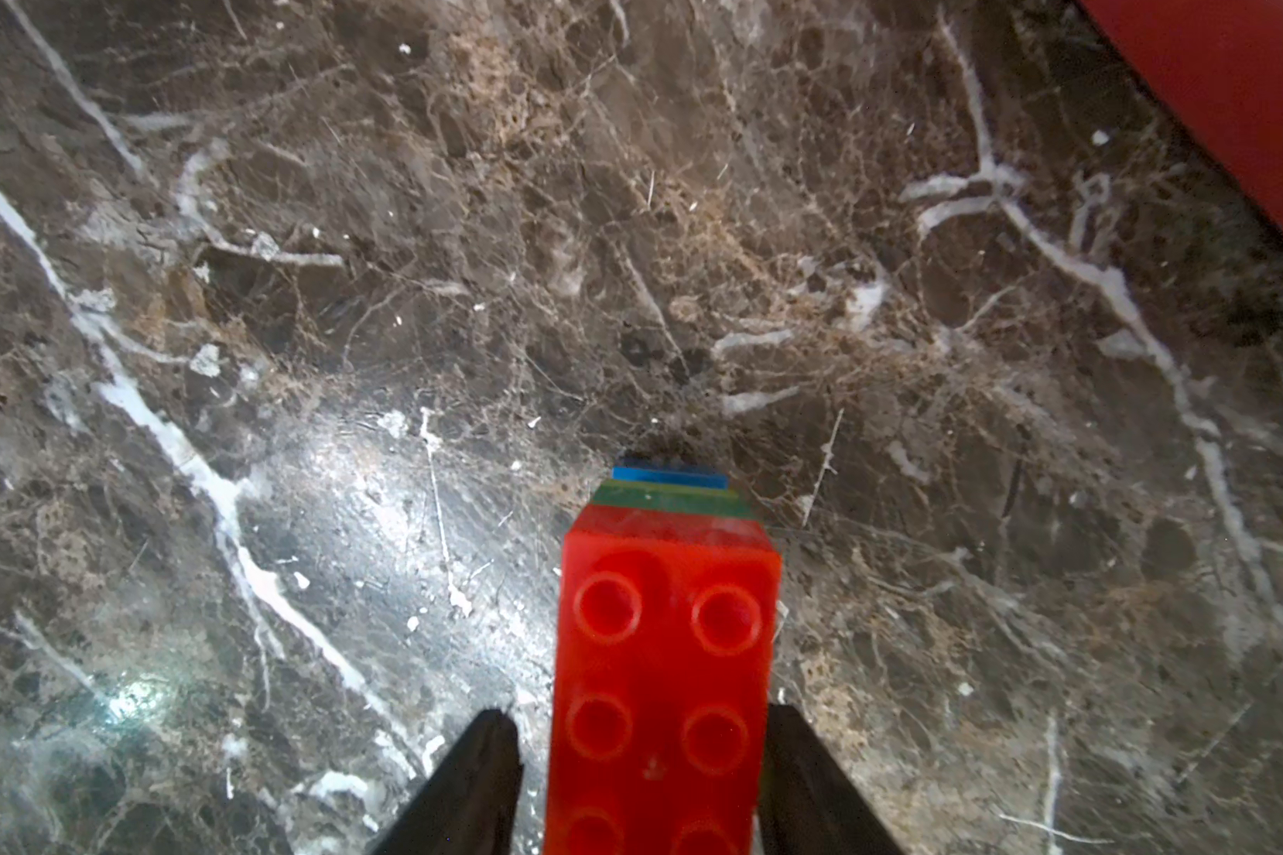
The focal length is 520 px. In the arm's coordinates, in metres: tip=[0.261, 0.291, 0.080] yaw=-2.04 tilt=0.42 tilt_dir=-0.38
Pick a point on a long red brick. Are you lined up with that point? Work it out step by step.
Long red brick: pixel (660, 779)
Where the gripper would land: (639, 734)
Gap right in the image: about 0.004 m
Gap up in the image: about 0.006 m, after correcting for the viewing angle (in raw pixels, the point is below the landing spot)
Image right, in the arm's axes = (cos(yaw), sin(yaw)) = (cos(-2.04), sin(-2.04)) = (-0.452, -0.892)
Image up, in the arm's axes = (-sin(yaw), cos(yaw)) = (0.892, -0.452)
Move = gap right * image right + gap up * image up = 0.004 * (-0.452, -0.892) + 0.006 * (0.892, -0.452) = (0.004, -0.006) m
Target = tip + move = (0.261, 0.291) + (0.004, -0.006) = (0.265, 0.285) m
Length of the move = sqrt(0.004^2 + (-0.006)^2) = 0.007 m
Lined up (within 0.02 m)? 0.007 < 0.02, so yes
